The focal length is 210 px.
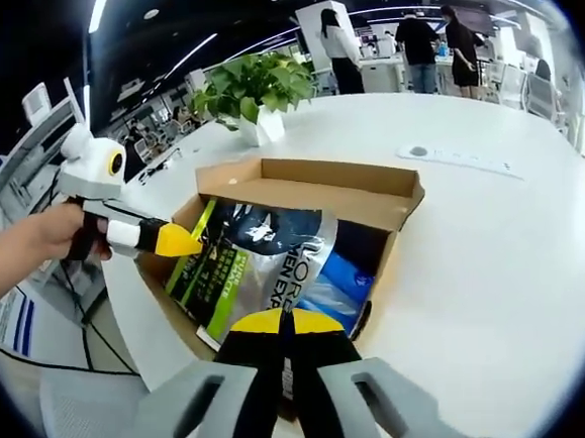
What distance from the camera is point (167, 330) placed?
0.795 ft

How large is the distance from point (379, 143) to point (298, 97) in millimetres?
290

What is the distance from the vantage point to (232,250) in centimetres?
17.7

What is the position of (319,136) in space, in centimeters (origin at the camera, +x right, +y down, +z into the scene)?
(7.8, -23.2, 56.7)

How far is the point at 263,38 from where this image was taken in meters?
4.297

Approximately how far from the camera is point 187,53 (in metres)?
3.925

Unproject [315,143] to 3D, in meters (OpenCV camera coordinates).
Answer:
(0.062, -0.199, 0.538)

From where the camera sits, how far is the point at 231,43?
14.256 feet

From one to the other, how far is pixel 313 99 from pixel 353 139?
0.662m

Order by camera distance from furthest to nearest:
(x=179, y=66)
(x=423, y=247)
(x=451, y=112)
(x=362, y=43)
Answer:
(x=179, y=66)
(x=362, y=43)
(x=451, y=112)
(x=423, y=247)

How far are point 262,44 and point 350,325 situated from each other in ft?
21.656

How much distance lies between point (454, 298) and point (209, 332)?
246mm

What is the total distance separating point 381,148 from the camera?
424mm

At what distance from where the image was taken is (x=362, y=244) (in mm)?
181

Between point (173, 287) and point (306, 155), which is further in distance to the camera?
point (306, 155)

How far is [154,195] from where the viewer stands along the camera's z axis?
2.292 ft

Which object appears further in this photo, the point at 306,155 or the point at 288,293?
the point at 306,155

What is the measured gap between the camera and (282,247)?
5.80 inches

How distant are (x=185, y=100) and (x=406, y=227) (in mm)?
6917

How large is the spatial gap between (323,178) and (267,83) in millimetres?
359

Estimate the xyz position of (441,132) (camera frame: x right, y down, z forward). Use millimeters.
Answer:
(375, -214, 406)

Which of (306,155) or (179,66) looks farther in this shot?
(179,66)

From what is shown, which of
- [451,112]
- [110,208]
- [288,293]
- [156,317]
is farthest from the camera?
[451,112]
